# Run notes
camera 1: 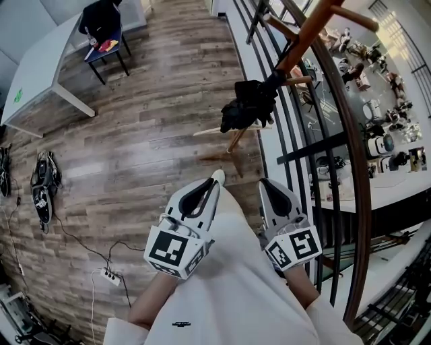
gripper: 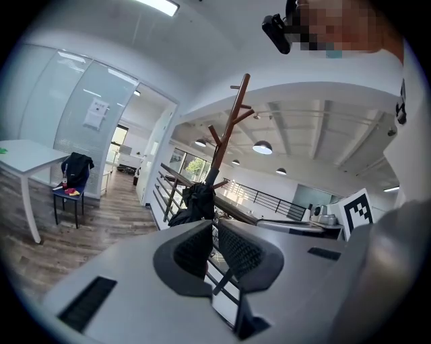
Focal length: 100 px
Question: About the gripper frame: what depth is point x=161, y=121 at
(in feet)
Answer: I'd estimate 7.8 feet.

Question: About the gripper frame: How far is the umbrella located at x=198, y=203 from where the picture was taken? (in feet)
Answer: The depth is 1.0 feet.

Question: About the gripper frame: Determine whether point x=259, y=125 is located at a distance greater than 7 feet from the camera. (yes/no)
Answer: Yes.

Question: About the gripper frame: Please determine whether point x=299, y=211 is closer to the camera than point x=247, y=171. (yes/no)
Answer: Yes.

